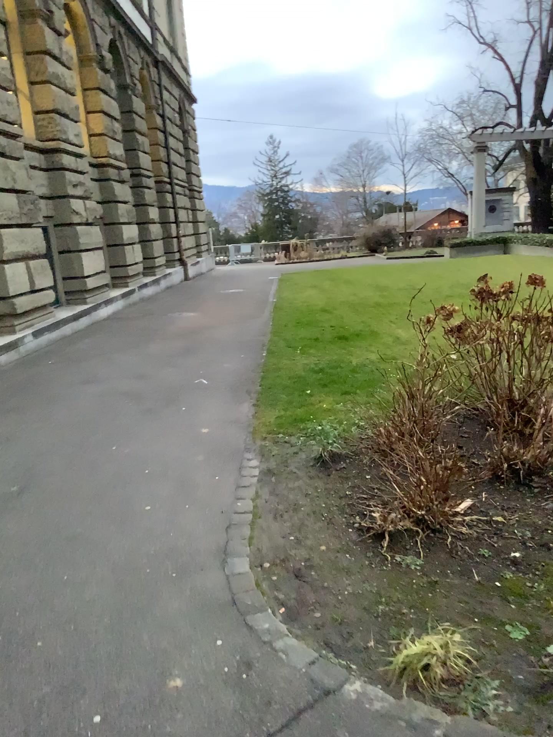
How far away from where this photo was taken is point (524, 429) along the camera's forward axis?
3.70 m

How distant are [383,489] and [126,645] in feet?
5.22

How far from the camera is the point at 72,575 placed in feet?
9.48

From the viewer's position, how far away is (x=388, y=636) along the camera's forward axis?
231 centimetres

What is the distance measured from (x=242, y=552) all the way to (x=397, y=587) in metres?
0.80

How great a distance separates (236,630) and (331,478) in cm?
149

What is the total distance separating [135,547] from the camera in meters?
3.11

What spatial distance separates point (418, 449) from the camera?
10.9 ft

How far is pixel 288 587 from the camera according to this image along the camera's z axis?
106 inches

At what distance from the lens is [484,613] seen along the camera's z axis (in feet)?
7.81

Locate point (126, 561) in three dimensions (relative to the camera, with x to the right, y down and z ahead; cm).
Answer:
(-72, 98, 298)

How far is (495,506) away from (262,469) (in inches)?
59.4

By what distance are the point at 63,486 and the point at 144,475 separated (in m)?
0.51

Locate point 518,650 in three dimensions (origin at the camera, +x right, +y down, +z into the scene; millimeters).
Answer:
(859, 1026, 2166)

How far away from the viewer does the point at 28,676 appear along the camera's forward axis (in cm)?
222

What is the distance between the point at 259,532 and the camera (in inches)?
126

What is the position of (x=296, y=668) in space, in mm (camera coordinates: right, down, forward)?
(76, 1095, 2182)
